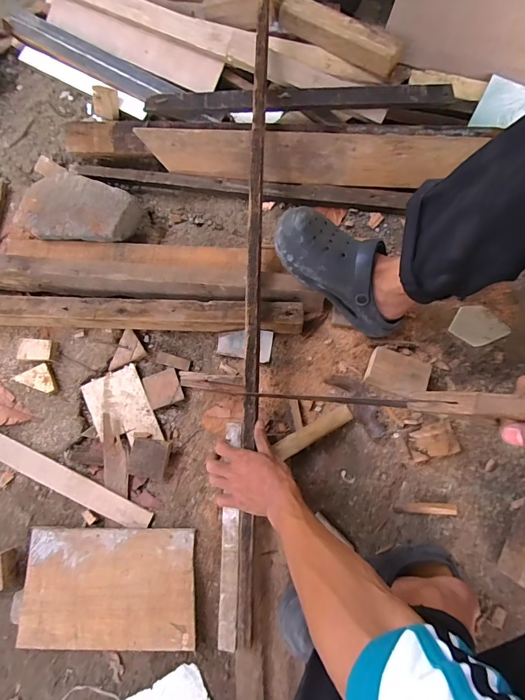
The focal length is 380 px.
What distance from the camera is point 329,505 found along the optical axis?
2.070 feet

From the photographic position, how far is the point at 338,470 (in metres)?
0.64

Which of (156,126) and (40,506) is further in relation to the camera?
(156,126)

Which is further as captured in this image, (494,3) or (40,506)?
(494,3)

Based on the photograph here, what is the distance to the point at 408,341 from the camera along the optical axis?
0.69 m

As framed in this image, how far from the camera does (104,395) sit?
0.69 meters

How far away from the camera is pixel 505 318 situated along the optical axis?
2.310 feet

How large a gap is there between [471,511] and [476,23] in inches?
36.28

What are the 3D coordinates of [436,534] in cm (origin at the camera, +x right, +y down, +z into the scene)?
(28.2, 29.9, 61.3)

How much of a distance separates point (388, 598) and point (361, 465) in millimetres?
357

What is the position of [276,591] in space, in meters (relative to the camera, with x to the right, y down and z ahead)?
(0.021, 0.365, 0.572)

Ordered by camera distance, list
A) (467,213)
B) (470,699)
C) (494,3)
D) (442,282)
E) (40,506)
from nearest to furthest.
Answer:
(470,699), (467,213), (442,282), (40,506), (494,3)

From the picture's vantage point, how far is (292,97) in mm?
733

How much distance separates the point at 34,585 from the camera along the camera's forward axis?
23.52 inches

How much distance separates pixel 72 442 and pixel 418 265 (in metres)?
0.63

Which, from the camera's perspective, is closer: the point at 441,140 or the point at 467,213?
the point at 467,213

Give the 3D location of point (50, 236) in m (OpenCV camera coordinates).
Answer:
(-0.387, -0.207, 0.692)

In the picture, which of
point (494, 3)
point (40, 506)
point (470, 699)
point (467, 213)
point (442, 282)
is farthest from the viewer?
point (494, 3)

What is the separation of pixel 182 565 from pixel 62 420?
1.051ft

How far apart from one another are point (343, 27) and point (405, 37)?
13.6 centimetres

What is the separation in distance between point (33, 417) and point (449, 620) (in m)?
0.69

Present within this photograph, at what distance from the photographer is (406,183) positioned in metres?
0.73

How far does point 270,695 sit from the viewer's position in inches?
21.49
